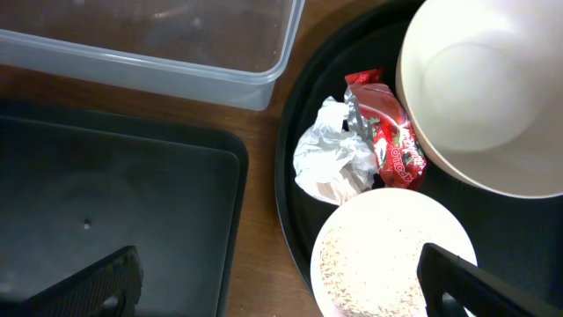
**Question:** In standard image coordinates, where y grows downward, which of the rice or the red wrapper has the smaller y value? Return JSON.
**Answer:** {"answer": "the red wrapper"}

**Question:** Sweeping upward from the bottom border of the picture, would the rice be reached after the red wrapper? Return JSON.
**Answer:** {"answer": "no"}

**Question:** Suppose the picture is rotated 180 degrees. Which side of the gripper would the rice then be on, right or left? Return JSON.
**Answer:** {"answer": "left"}

